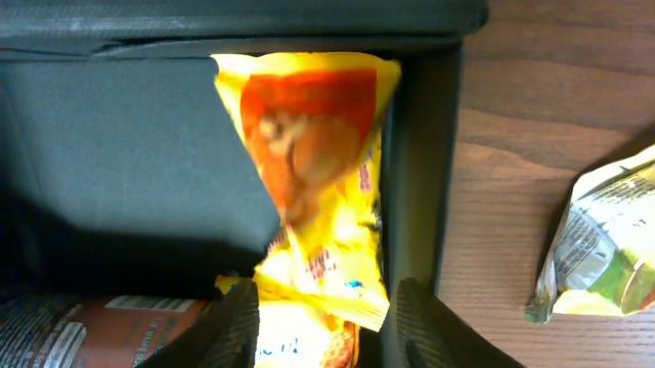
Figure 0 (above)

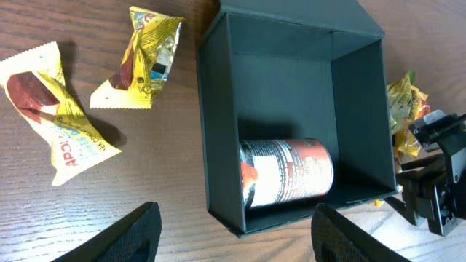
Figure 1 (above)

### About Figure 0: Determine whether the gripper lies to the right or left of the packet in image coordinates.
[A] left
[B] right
A

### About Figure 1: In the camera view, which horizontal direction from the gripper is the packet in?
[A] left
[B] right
A

